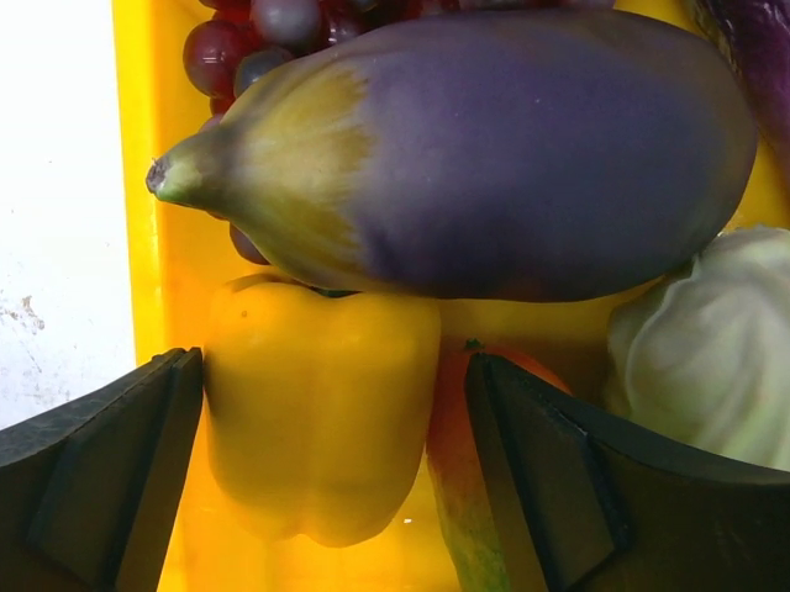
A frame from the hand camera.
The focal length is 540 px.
> If a pan meant to centre the green cabbage at 742,339 went the right way but far too far, which edge of the view would the green cabbage at 742,339 drift toward, right or left?
left
> From the camera's view, the yellow toy bell pepper at 320,363 is not on which side of the green cabbage at 742,339: right or left?
right
